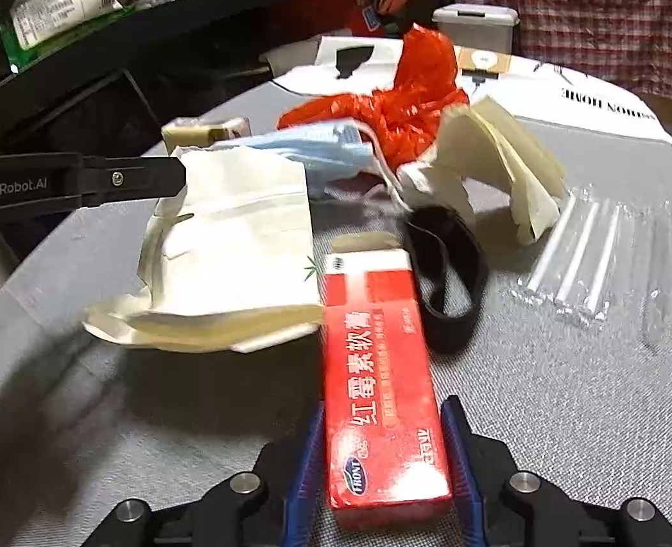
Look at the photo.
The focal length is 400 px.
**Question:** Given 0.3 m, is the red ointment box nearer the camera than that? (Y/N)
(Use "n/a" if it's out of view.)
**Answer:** Y.

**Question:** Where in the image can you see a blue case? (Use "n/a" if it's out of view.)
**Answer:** n/a

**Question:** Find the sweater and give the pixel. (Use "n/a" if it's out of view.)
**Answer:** n/a

